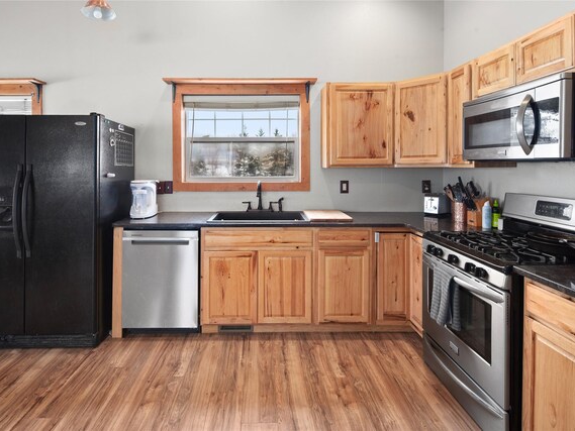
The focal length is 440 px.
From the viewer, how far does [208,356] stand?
2.98 meters

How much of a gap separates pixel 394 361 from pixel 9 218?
2.85 metres

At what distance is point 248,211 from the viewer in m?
3.88

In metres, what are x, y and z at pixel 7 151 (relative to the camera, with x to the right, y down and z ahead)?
(-1.96, -0.45, 3.02)

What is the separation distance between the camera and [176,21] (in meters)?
3.86

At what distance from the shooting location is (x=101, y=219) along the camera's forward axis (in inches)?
124

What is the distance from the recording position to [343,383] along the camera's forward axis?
2615 mm

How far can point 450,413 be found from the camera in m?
2.30

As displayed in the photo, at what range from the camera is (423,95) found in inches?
135

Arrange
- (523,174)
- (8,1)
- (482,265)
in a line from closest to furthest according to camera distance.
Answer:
(482,265) < (523,174) < (8,1)

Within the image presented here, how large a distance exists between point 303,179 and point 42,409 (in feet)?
8.54

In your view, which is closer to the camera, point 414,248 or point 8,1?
point 414,248

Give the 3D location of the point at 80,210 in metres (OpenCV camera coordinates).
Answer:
(-1.47, -0.04, 3.07)

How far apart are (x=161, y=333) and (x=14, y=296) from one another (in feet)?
3.49

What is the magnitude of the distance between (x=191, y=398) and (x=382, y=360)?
49.9 inches

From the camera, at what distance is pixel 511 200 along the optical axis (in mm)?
2849

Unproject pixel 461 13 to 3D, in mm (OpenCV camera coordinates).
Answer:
(1434, -1670, 3691)

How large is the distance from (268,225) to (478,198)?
1618 mm

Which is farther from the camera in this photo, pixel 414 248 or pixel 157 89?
pixel 157 89

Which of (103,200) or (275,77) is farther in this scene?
(275,77)

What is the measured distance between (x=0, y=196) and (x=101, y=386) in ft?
5.05

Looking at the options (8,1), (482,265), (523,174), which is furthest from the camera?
(8,1)

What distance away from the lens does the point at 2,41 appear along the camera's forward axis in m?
3.83
